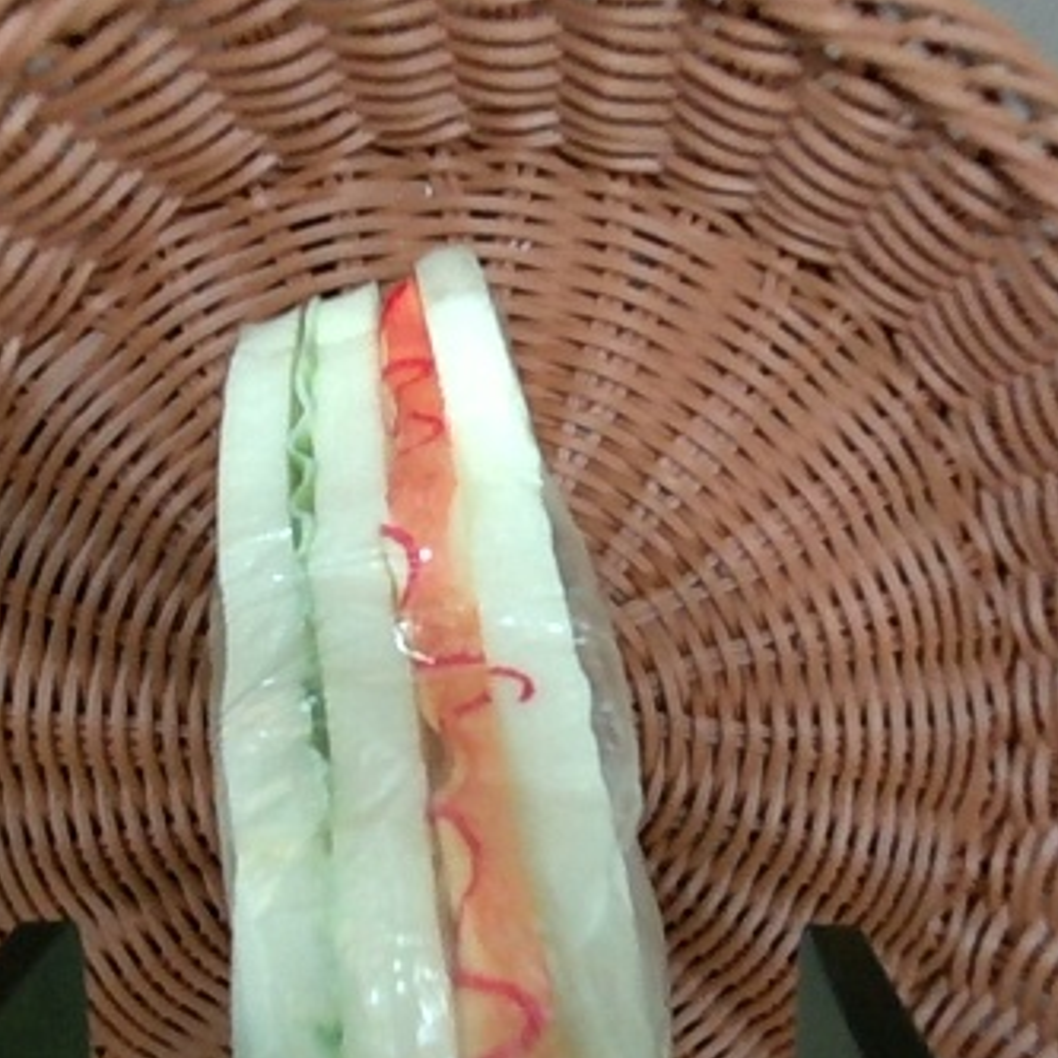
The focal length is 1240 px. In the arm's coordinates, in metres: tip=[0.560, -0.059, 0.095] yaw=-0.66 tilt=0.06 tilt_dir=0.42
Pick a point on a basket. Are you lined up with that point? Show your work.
Basket: at (948, 506)
Spot straight below the gripper: (451, 948)
Error right in the picture ≈ 0.096 m
Error up in the picture ≈ 0.051 m
Picture right, in the arm's axes = (cos(yaw), sin(yaw)) = (cos(-0.66), sin(-0.66)) = (0.790, -0.613)
Picture up, in the arm's axes = (-sin(yaw), cos(yaw)) = (0.613, 0.790)
Move = error right × picture right + error up × picture up = 0.096 × (0.790, -0.613) + 0.051 × (0.613, 0.790) = (0.107, -0.019) m
Goal = tip + move = (0.560, -0.059) + (0.107, -0.019) = (0.667, -0.078) m
Distance to move = √(0.107² + (-0.019)²) = 0.109 m
Lined up (within 0.02 m)? 0.109 ≥ 0.02, so no
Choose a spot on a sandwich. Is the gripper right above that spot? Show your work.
Sandwich: at (424, 729)
Spot straight below the gripper: (451, 948)
Error right in the picture ≈ -0.002 m
Error up in the picture ≈ 0.032 m
Picture right, in the arm's axes = (cos(yaw), sin(yaw)) = (cos(-0.66), sin(-0.66)) = (0.790, -0.613)
Picture up, in the arm's axes = (-sin(yaw), cos(yaw)) = (0.613, 0.790)
Move = error right × picture right + error up × picture up = -0.002 × (0.790, -0.613) + 0.032 × (0.613, 0.790) = (0.018, 0.027) m
Goal = tip + move = (0.560, -0.059) + (0.018, 0.027) = (0.578, -0.032) m
Distance to move = √(0.018² + 0.027²) = 0.032 m
Lined up (within 0.02 m)? 0.032 ≥ 0.02, so no
